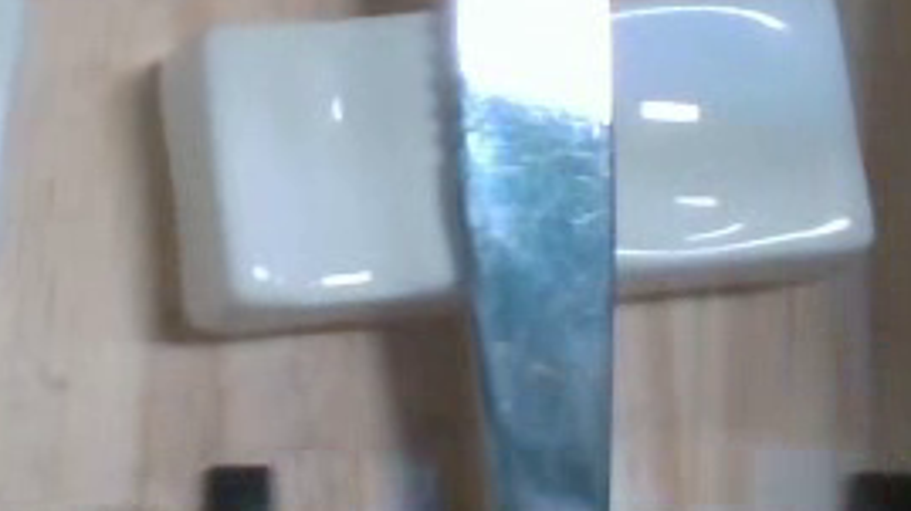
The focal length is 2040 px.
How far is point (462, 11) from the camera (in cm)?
22.2
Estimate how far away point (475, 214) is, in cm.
21.8
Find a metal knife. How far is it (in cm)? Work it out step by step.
Location: (530, 5)
Endpoints: (463, 209), (612, 204)
Apparent size = sqrt((612 - 463)^2 + (209 - 204)^2) = 149 px
Real size ≈ 1.6 cm
Depth = focal length * real size / apparent size = 2040 * 1.6 / 149 = 21.9 cm
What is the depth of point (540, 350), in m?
0.22
